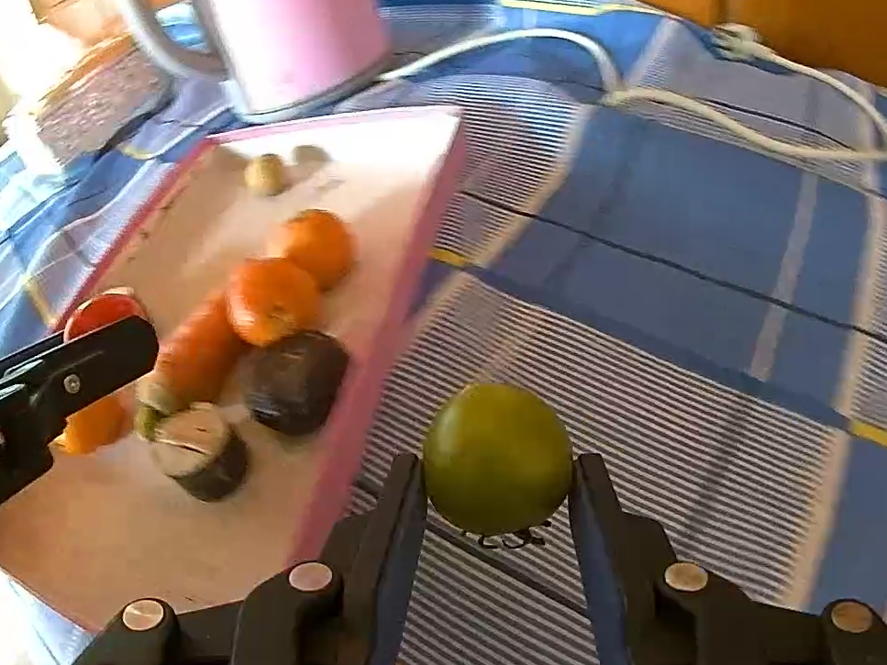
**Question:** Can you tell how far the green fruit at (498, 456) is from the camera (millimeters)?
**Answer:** Estimated at 107 mm.

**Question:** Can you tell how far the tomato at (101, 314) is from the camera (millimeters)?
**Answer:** Estimated at 146 mm.

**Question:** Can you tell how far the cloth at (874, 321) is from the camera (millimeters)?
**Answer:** Estimated at 206 mm.

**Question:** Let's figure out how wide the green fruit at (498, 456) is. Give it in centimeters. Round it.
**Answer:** It's about 3 cm across.

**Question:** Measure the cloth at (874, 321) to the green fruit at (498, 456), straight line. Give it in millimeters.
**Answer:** approx 194 mm

